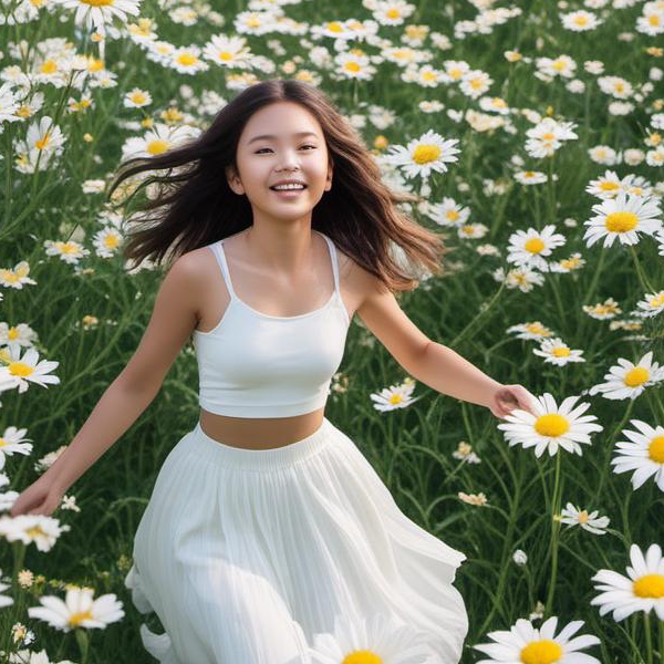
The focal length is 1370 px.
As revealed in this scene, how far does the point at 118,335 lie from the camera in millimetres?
3324

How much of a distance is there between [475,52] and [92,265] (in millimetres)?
2315

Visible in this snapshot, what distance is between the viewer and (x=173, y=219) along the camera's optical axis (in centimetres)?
283

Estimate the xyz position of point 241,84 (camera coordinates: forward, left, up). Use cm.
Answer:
(445, 29, 80)

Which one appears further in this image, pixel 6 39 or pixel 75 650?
pixel 6 39

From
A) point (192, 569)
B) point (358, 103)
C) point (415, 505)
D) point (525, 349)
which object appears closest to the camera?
point (192, 569)

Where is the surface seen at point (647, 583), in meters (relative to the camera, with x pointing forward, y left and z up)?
(2.09, -0.48, -0.38)

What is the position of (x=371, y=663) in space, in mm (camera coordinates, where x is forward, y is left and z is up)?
(2045, -59, -494)

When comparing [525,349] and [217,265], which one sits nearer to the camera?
[217,265]

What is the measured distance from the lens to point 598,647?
290 centimetres

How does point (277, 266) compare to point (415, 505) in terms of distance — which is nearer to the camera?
point (277, 266)

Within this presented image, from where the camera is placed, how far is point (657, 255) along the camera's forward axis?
3781 mm

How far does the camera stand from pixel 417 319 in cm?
391

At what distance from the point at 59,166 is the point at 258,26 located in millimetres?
1298

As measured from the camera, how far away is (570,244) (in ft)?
13.6

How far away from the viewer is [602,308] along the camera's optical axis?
12.0 ft

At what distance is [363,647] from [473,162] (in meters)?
2.71

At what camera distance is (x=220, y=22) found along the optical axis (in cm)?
523

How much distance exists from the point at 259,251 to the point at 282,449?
383 millimetres

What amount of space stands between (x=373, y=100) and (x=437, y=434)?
82.4 inches

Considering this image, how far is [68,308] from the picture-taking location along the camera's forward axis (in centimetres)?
366

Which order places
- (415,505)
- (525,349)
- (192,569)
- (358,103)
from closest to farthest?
(192,569) → (415,505) → (525,349) → (358,103)

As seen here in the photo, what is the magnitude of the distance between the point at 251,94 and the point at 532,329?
1177mm
